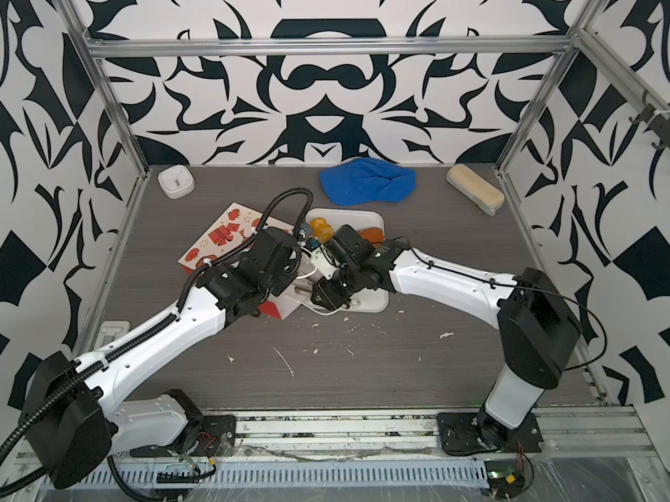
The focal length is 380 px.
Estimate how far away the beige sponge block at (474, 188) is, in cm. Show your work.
Real size ≈ 18.9 cm
Endpoints: (447, 168), (501, 207)
Size in the image = √((501 − 447)² + (207 − 168)²) = 67 px
Distance = focal length × real size ÷ size in the image = 380 × 18.9 ÷ 67 = 107.2 cm
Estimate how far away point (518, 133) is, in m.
1.160
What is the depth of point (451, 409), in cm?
78.7
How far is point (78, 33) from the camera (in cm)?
91.4
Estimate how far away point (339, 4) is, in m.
0.892
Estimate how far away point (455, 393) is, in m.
0.804
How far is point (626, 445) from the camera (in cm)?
74.1
